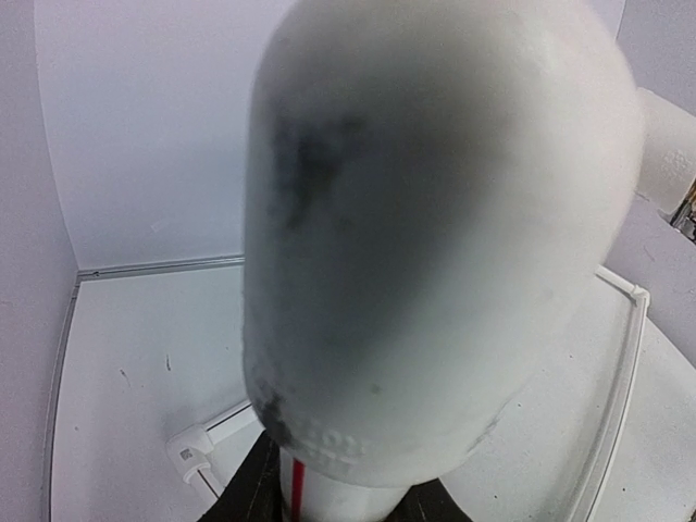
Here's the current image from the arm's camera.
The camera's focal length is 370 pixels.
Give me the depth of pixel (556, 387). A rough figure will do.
473 mm
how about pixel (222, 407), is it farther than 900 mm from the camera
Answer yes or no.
No
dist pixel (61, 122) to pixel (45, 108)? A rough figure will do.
34 mm
